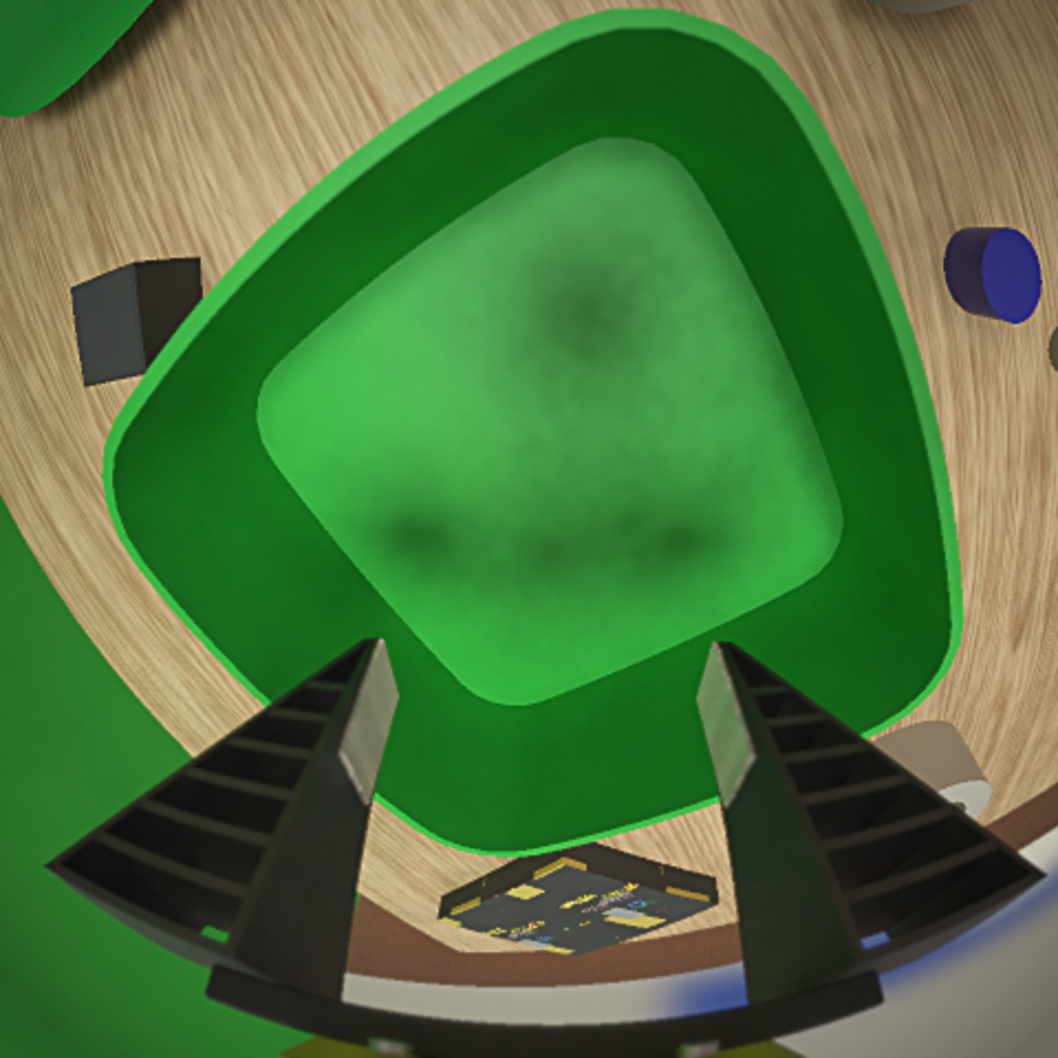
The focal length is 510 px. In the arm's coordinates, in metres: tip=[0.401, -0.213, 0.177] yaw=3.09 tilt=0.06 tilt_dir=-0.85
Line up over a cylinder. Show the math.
Cylinder: at (992, 274)
Spot straight below the gripper: (560, 506)
Error right in the picture ≈ 0.138 m
Error up in the picture ≈ 0.097 m
Picture right, in the arm's axes = (cos(yaw), sin(yaw)) = (cos(3.09), sin(3.09)) = (-0.999, 0.052)
Picture up, in the arm's axes = (-sin(yaw), cos(yaw)) = (-0.052, -0.999)
Move = error right × picture right + error up × picture up = 0.138 × (-0.999, 0.052) + 0.097 × (-0.052, -0.999) = (-0.143, -0.090) m
Target = tip + move = (0.401, -0.213) + (-0.143, -0.090) = (0.258, -0.303) m
Length of the move = √((-0.143)² + (-0.090)²) = 0.169 m
Lined up before the move (within 0.02 m)? 0.169 ≥ 0.02, so no
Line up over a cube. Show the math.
Cube: at (133, 316)
Spot straight below the gripper: (560, 506)
Error right in the picture ≈ -0.131 m
Error up in the picture ≈ 0.078 m
Picture right, in the arm's axes = (cos(yaw), sin(yaw)) = (cos(3.09), sin(3.09)) = (-0.999, 0.052)
Picture up, in the arm's axes = (-sin(yaw), cos(yaw)) = (-0.052, -0.999)
Move = error right × picture right + error up × picture up = -0.131 × (-0.999, 0.052) + 0.078 × (-0.052, -0.999) = (0.127, -0.085) m
Target = tip + move = (0.401, -0.213) + (0.127, -0.085) = (0.528, -0.298) m
Length of the move = √(0.127² + (-0.085)²) = 0.153 m
Lined up before the move (within 0.02 m)? 0.153 ≥ 0.02, so no
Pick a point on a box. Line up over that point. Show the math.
Box: at (578, 898)
Spot straight below the gripper: (560, 506)
Error right in the picture ≈ 0.019 m
Error up in the picture ≈ -0.273 m
Picture right, in the arm's axes = (cos(yaw), sin(yaw)) = (cos(3.09), sin(3.09)) = (-0.999, 0.052)
Picture up, in the arm's axes = (-sin(yaw), cos(yaw)) = (-0.052, -0.999)
Move = error right × picture right + error up × picture up = 0.019 × (-0.999, 0.052) + (-0.273) × (-0.052, -0.999) = (-0.005, 0.274) m
Target = tip + move = (0.401, -0.213) + (-0.005, 0.274) = (0.396, 0.061) m
Length of the move = √((-0.005)² + 0.274²) = 0.274 m
Lined up before the move (within 0.02 m)? 0.274 ≥ 0.02, so no
